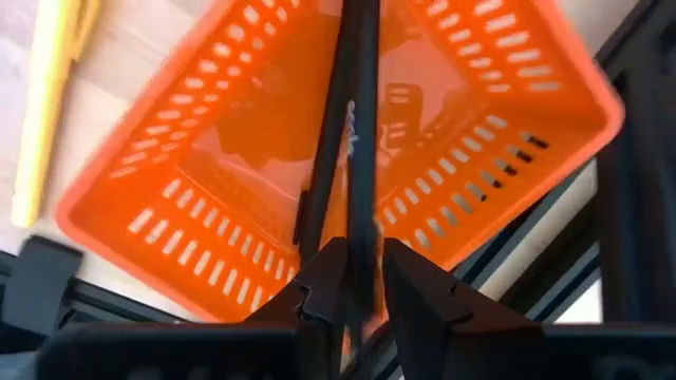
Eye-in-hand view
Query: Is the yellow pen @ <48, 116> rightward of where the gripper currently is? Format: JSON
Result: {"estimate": false}
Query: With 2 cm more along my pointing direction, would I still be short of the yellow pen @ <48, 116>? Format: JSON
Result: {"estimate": true}
